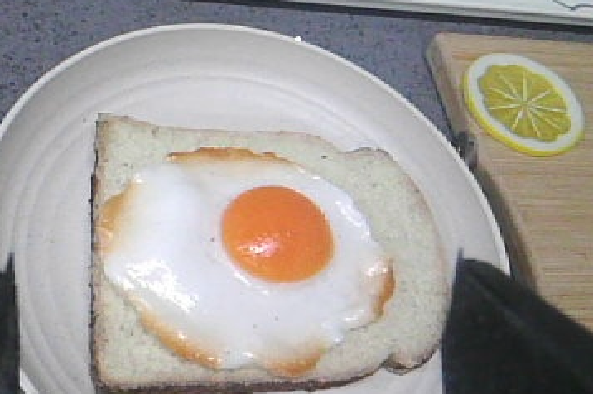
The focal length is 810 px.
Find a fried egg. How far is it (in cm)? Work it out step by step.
Position in the image: (247, 262)
Edge pixels: (168, 158), (320, 356)
Size in pixels = √((320 - 168)² + (356 - 158)²) = 250 px
True size ≈ 9.0 cm
Depth = focal length × true size / size in pixels = 810 × 9.0 / 250 = 29.2 cm
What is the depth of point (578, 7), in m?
0.47
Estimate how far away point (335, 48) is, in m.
0.40
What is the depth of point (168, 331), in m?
0.27
